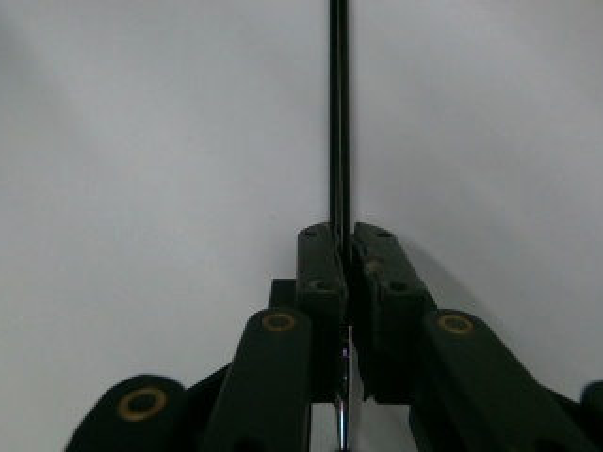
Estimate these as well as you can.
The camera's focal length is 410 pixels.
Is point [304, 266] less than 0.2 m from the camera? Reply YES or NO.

YES

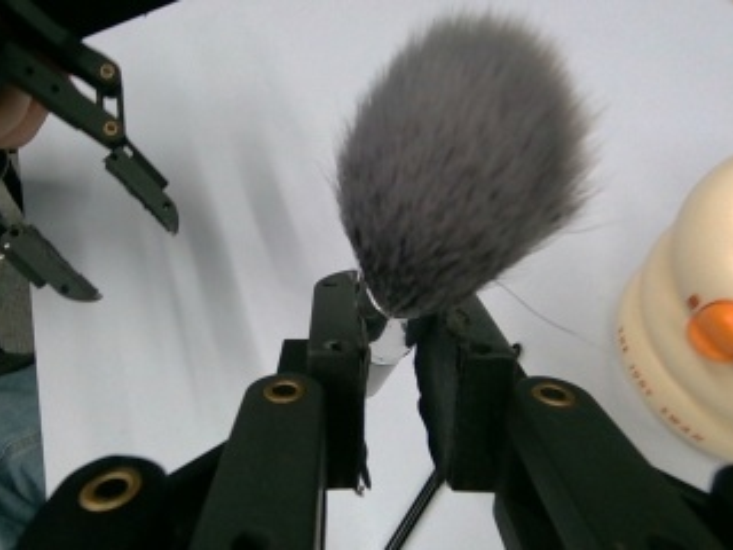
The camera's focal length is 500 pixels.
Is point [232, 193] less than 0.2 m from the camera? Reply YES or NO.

NO

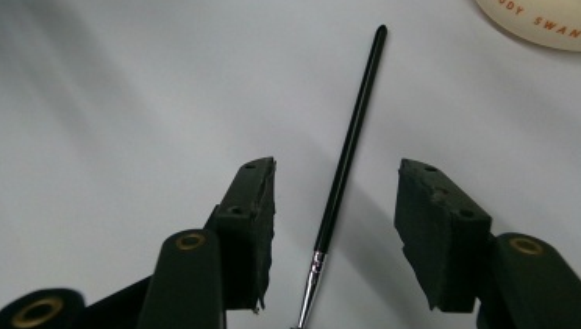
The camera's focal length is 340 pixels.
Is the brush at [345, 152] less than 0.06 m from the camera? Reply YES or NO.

NO

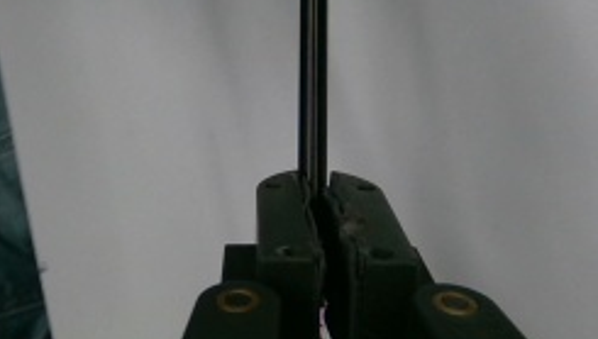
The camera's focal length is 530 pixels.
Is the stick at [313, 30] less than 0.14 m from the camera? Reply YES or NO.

YES

